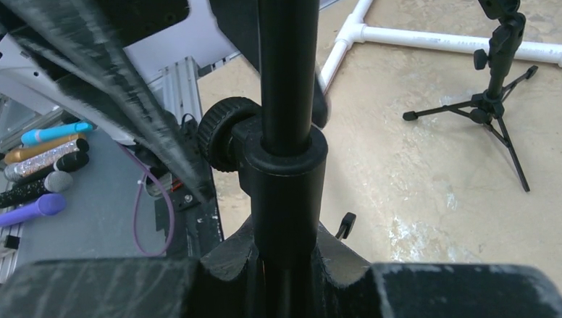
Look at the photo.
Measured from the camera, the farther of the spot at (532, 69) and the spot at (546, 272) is the spot at (532, 69).
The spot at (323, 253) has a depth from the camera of 0.09 m.
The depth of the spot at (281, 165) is 0.07 m.
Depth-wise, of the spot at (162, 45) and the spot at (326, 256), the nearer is the spot at (326, 256).
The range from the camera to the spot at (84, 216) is 0.68 m.
